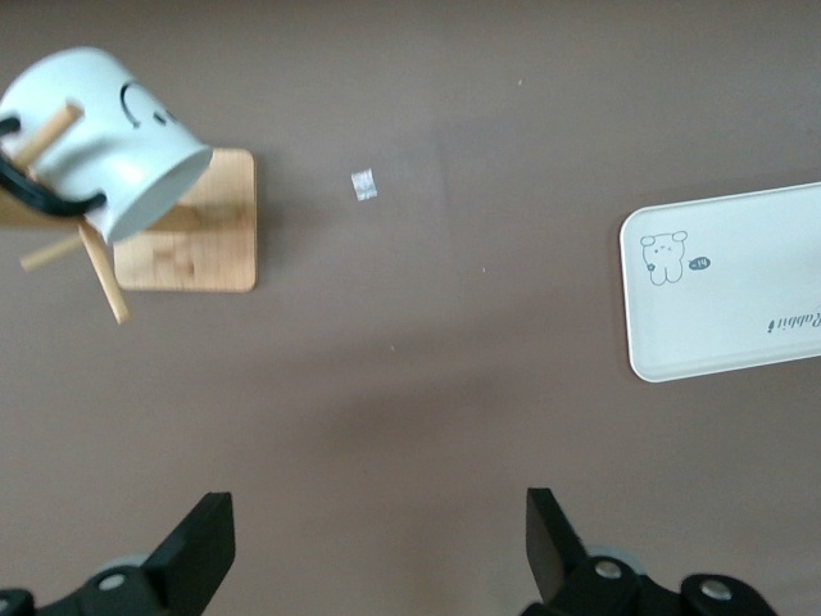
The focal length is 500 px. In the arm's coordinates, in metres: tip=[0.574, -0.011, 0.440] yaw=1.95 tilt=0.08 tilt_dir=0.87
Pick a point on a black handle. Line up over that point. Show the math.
Black handle: at (27, 191)
Spot straight below the gripper: (391, 305)
Gap right in the picture ~ -0.199 m
Gap up in the picture ~ 0.115 m
Picture right, in the arm's axes = (cos(yaw), sin(yaw)) = (cos(1.95), sin(1.95)) = (-0.370, 0.929)
Picture up, in the arm's axes = (-sin(yaw), cos(yaw)) = (-0.929, -0.370)
Move = gap right * picture right + gap up * picture up = -0.199 * (-0.370, 0.929) + 0.115 * (-0.929, -0.370) = (-0.033, -0.227) m
Goal = tip + move = (0.574, -0.011) + (-0.033, -0.227) = (0.541, -0.238) m
Distance to move = sqrt((-0.033)**2 + (-0.227)**2) = 0.229 m
Already lined up (within 0.02 m)? 0.229 >= 0.02, so no
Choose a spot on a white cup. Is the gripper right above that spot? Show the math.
White cup: at (130, 150)
Spot straight below the gripper: (391, 305)
Gap right in the picture ~ -0.155 m
Gap up in the picture ~ 0.140 m
Picture right, in the arm's axes = (cos(yaw), sin(yaw)) = (cos(1.95), sin(1.95)) = (-0.370, 0.929)
Picture up, in the arm's axes = (-sin(yaw), cos(yaw)) = (-0.929, -0.370)
Move = gap right * picture right + gap up * picture up = -0.155 * (-0.370, 0.929) + 0.140 * (-0.929, -0.370) = (-0.073, -0.196) m
Goal = tip + move = (0.574, -0.011) + (-0.073, -0.196) = (0.501, -0.207) m
Distance to move = sqrt((-0.073)**2 + (-0.196)**2) = 0.209 m
Lined up (within 0.02 m)? 0.209 >= 0.02, so no
